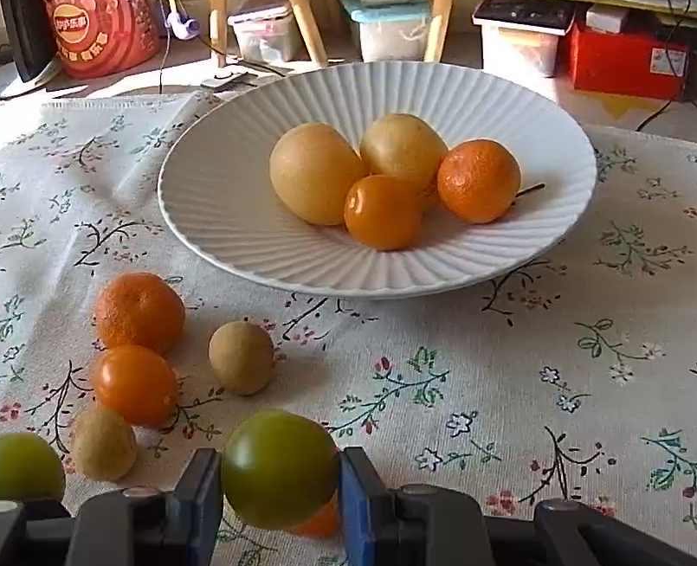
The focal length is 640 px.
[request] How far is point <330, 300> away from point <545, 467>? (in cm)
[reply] Somewhere around 11.7 cm.
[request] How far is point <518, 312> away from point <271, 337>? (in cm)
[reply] Somewhere around 10.3 cm.
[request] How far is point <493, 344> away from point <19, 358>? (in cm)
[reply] Somewhere around 20.2 cm.
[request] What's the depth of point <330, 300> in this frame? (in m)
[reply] Looks like 0.278 m.
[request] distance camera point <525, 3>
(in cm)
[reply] Its depth is about 109.3 cm.
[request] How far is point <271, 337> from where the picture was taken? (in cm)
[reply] It's 24.9 cm away.
